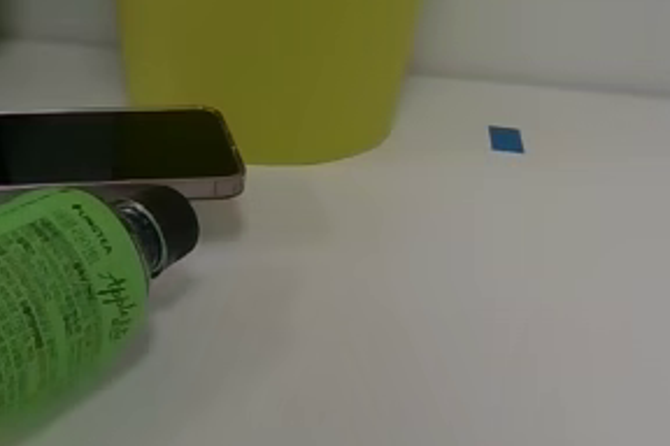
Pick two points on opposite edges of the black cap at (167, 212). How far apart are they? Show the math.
True span ≈ 2.8 cm
Opposite edges: (156, 187), (186, 255)
Apparent span = sqrt((186 - 156)^2 + (255 - 187)^2) = 74 px
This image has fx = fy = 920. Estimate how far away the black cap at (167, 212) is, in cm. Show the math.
Distance from the camera = focal length * true span / apparent span = 920 * 2.8 / 74 = 34.8 cm
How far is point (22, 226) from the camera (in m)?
0.286
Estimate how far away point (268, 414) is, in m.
0.314
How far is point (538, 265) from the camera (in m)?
0.415
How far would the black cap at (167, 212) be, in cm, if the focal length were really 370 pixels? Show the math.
Distance from the camera = focal length * true span / apparent span = 370 * 2.8 / 74 = 14.0 cm
